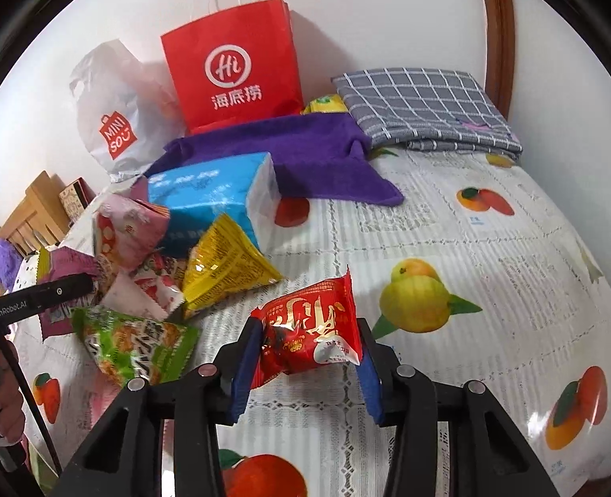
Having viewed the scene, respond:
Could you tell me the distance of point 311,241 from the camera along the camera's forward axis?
0.212 meters

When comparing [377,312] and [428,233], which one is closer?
[377,312]

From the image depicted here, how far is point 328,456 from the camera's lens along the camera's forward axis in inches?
3.77

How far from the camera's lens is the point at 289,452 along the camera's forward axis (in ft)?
0.326

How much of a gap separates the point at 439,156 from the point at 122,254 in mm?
399

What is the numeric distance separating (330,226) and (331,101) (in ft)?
1.000

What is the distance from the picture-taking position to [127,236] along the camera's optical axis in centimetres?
15.2

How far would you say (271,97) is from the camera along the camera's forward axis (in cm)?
37.5

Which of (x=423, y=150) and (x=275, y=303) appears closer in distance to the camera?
(x=275, y=303)

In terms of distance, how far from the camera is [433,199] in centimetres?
23.4

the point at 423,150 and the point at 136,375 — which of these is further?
the point at 423,150

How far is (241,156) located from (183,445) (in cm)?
23.1

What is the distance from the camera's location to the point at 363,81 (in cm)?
38.7

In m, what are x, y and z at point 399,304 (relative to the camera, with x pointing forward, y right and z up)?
(0.157, 0.065, -0.038)

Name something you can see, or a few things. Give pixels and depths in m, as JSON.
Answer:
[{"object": "green snack packet", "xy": [138, 345], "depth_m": 0.113}, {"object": "grey checked cloth", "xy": [425, 106], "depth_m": 0.358}, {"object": "red snack packet", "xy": [310, 333], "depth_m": 0.102}]

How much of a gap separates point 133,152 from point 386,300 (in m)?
0.533

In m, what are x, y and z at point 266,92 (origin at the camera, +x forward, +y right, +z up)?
(0.369, -0.068, 0.276)

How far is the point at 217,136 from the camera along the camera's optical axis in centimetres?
41.2
